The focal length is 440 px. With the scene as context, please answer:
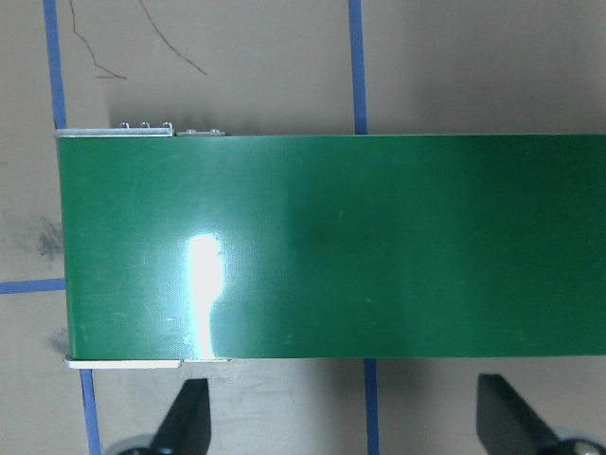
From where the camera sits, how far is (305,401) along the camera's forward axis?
0.379 m

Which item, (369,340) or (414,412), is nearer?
(369,340)

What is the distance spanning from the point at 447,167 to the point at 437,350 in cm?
12.7

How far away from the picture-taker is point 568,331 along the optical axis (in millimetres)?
309

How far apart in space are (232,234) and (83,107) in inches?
6.91

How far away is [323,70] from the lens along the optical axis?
1.167 ft

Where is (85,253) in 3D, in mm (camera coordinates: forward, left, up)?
(300, 152, -18)

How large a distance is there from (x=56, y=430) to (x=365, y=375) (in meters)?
0.275

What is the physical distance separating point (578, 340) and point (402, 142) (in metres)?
0.188

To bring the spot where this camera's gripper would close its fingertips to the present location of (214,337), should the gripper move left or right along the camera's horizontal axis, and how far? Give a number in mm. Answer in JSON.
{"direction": "left", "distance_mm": 76}

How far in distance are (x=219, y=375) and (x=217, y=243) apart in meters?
0.139

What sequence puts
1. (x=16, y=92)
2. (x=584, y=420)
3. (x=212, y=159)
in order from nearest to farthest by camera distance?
(x=212, y=159) < (x=16, y=92) < (x=584, y=420)

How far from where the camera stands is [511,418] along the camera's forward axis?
120 millimetres

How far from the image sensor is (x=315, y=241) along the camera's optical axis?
0.997ft

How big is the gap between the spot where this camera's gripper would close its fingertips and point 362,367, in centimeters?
22.8

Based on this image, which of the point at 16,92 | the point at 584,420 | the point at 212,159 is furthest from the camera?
the point at 584,420

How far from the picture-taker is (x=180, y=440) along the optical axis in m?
0.113

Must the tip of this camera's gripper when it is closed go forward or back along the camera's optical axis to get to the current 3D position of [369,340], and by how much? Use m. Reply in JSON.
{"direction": "forward", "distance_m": 0.146}

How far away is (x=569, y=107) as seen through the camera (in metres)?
0.359

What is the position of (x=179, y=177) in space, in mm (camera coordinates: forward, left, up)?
(298, 87, 33)

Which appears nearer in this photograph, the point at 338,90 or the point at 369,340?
the point at 369,340

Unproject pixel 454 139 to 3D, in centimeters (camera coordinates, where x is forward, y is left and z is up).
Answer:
(29.9, -10.1, 5.9)

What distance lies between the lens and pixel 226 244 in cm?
30.3

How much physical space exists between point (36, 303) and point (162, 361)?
0.487 ft

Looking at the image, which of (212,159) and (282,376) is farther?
(282,376)

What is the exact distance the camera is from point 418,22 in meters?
0.353

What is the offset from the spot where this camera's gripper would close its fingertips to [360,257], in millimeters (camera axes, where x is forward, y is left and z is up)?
(144, -25, 37)
